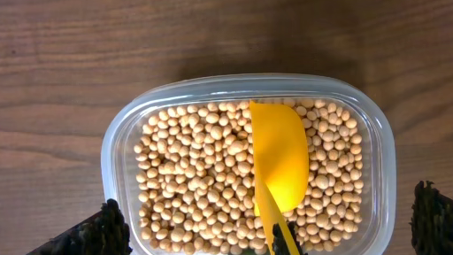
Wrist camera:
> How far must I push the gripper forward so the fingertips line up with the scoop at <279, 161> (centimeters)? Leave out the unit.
5.1
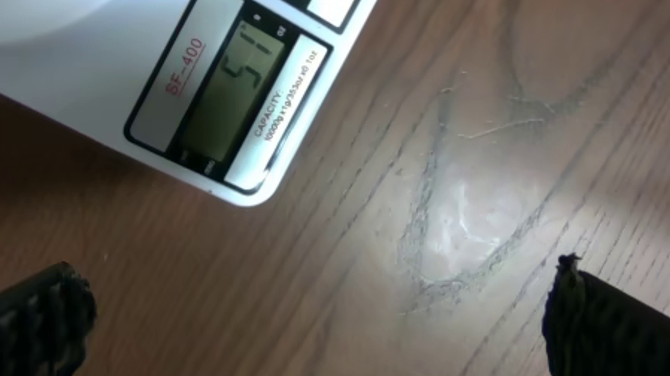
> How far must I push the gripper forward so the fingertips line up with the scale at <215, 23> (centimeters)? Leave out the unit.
10.9
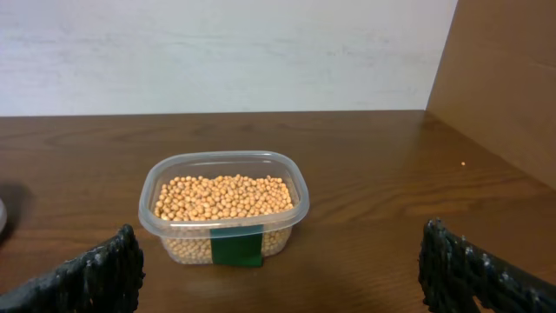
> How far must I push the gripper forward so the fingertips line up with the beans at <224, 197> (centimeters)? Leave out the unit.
16.4
